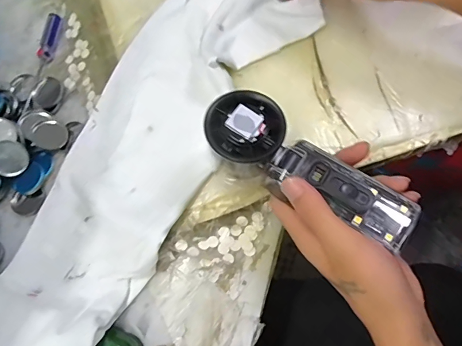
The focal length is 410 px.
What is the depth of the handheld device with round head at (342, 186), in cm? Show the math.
Edge pixels: (210, 104), (407, 238)
Actual size ≈ 17.3 cm
Size in pixels = sqrt((407 - 210)^2 + (238 - 104)^2) = 238 px
Depth = focal length * actual size / size in pixels = 410 * 17.3 / 238 = 29.8 cm
